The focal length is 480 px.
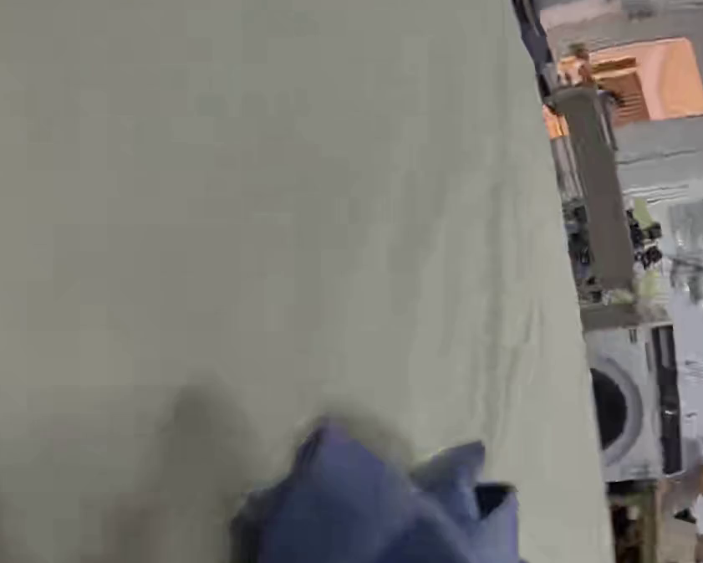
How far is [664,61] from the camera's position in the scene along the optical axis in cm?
512.8

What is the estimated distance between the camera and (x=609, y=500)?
1514 mm

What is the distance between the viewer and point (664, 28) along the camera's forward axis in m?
4.86

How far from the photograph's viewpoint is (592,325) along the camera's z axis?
59.21 inches

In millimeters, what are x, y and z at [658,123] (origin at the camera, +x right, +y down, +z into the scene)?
(3766, -2265, 5147)

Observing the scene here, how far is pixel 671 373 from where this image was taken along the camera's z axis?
131.9 centimetres

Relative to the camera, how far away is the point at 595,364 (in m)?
1.46

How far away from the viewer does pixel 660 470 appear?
1.35 m

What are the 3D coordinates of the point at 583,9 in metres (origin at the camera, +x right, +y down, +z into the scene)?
(2.614, -3.574, 4.965)

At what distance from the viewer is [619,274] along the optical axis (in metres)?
1.47

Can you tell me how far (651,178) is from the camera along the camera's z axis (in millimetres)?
5307

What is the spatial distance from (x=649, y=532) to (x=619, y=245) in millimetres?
1107

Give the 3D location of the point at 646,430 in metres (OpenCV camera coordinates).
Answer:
(1.019, 0.491, 1.369)
